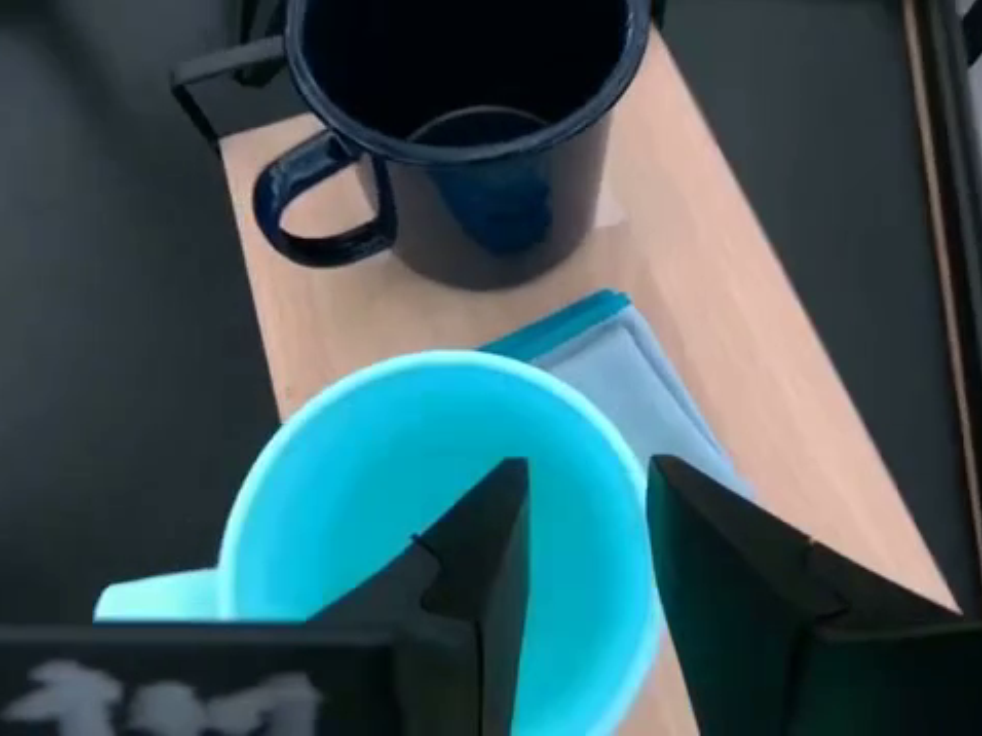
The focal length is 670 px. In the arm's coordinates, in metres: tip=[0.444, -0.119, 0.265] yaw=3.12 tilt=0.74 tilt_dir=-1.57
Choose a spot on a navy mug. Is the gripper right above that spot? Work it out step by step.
Navy mug: pixel (463, 87)
Where the gripper would land: (576, 516)
Gap right in the image ≈ -0.037 m
Gap up in the image ≈ 0.174 m
Image right, in the arm's axes = (cos(yaw), sin(yaw)) = (cos(3.12), sin(3.12)) = (-1.000, 0.022)
Image up, in the arm's axes = (-sin(yaw), cos(yaw)) = (-0.022, -1.000)
Move = gap right × image right + gap up × image up = -0.037 × (-1.000, 0.022) + 0.174 × (-0.022, -1.000) = (0.033, -0.175) m
New position = tip + move = (0.444, -0.119) + (0.033, -0.175) = (0.477, -0.294) m
Distance to move = √(0.033² + (-0.175)²) = 0.178 m
Lined up (within 0.02 m)? 0.178 ≥ 0.02, so no
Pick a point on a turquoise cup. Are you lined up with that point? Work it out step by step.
Turquoise cup: pixel (376, 457)
Where the gripper would land: (576, 516)
Gap right in the image ≈ -0.045 m
Gap up in the image ≈ 0.014 m
Image right, in the arm's axes = (cos(yaw), sin(yaw)) = (cos(3.12), sin(3.12)) = (-1.000, 0.022)
Image up, in the arm's axes = (-sin(yaw), cos(yaw)) = (-0.022, -1.000)
Move = gap right × image right + gap up × image up = -0.045 × (-1.000, 0.022) + 0.014 × (-0.022, -1.000) = (0.045, -0.015) m
New position = tip + move = (0.444, -0.119) + (0.045, -0.015) = (0.489, -0.134) m
Distance to move = √(0.045² + (-0.015)²) = 0.047 m
Lined up (within 0.02 m)? 0.047 ≥ 0.02, so no
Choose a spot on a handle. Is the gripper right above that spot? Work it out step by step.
Handle: pixel (321, 157)
Where the gripper would land: (576, 516)
Gap right in the image ≈ -0.071 m
Gap up in the image ≈ 0.106 m
Image right, in the arm's axes = (cos(yaw), sin(yaw)) = (cos(3.12), sin(3.12)) = (-1.000, 0.022)
Image up, in the arm's axes = (-sin(yaw), cos(yaw)) = (-0.022, -1.000)
Move = gap right × image right + gap up × image up = -0.071 × (-1.000, 0.022) + 0.106 × (-0.022, -1.000) = (0.069, -0.108) m
New position = tip + move = (0.444, -0.119) + (0.069, -0.108) = (0.513, -0.227) m
Distance to move = √(0.069² + (-0.108)²) = 0.128 m
Lined up (within 0.02 m)? 0.128 ≥ 0.02, so no
